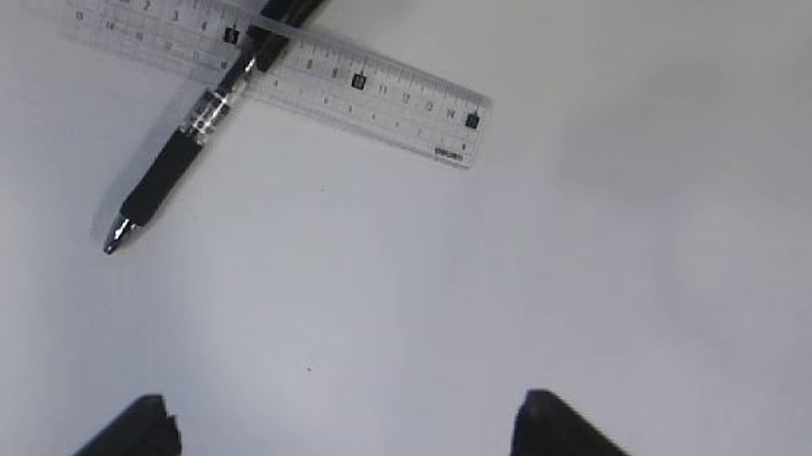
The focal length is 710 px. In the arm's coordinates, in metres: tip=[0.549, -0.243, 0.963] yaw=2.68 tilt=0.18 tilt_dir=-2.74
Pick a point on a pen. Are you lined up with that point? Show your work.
Pen: at (221, 103)
Spot straight below the gripper: (281, 204)
Error right in the picture ≈ -0.021 m
Error up in the picture ≈ 0.040 m
Picture right, in the arm's axes = (cos(yaw), sin(yaw)) = (cos(2.68), sin(2.68)) = (-0.895, 0.445)
Picture up, in the arm's axes = (-sin(yaw), cos(yaw)) = (-0.445, -0.895)
Move = error right * picture right + error up * picture up = -0.021 * (-0.895, 0.445) + 0.040 * (-0.445, -0.895) = (0.001, -0.045) m
Target = tip + move = (0.549, -0.243) + (0.001, -0.045) = (0.550, -0.288) m
Length of the move = sqrt(0.001^2 + (-0.045)^2) = 0.045 m
Lined up (within 0.02 m)? 0.045 >= 0.02, so no
